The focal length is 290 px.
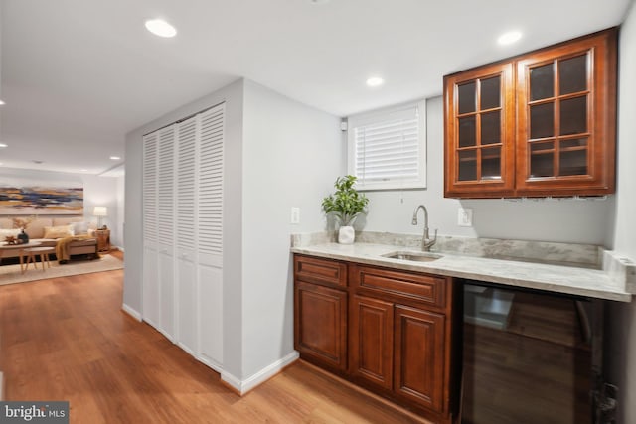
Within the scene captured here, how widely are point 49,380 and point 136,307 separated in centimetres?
122

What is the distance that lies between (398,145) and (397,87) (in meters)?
0.54

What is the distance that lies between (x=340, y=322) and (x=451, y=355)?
2.49 feet

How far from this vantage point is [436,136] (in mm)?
2367

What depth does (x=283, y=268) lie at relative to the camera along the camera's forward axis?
7.65 ft

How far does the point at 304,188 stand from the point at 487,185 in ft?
4.51

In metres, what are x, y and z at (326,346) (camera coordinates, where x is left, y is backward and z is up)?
(-0.06, -2.19, -1.03)

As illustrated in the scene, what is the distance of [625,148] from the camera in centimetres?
132

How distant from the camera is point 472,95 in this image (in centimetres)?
185

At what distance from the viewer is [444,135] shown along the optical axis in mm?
1929

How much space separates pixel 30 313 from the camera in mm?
3512

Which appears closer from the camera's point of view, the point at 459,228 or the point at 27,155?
the point at 459,228

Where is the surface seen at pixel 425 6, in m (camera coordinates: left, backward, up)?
(-0.49, -1.30, 0.93)

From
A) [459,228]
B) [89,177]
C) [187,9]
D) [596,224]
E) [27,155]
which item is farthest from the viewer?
[89,177]

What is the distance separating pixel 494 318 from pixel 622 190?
86 cm

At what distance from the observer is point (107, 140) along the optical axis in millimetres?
3965

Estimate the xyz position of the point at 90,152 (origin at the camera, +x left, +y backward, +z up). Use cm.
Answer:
(381, -480, 100)

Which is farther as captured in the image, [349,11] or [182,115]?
[182,115]

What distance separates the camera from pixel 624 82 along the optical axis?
4.40 ft

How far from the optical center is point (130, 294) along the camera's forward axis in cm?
347

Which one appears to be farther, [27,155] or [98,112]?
[27,155]

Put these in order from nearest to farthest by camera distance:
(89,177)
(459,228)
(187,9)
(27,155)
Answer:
(187,9), (459,228), (27,155), (89,177)

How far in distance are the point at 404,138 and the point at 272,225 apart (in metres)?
1.39
